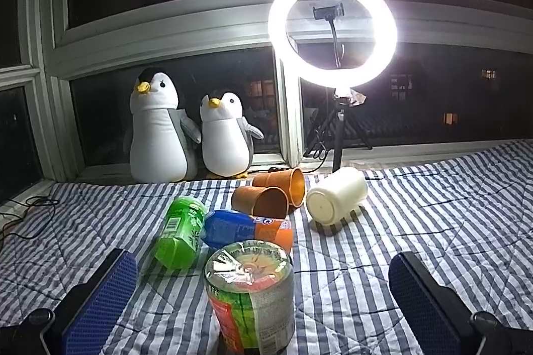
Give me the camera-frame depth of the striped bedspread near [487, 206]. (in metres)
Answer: 0.479 m
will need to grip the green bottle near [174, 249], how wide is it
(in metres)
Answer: 0.057 m
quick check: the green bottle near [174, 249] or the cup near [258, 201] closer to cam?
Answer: the green bottle
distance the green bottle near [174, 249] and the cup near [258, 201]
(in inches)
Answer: 6.4 in
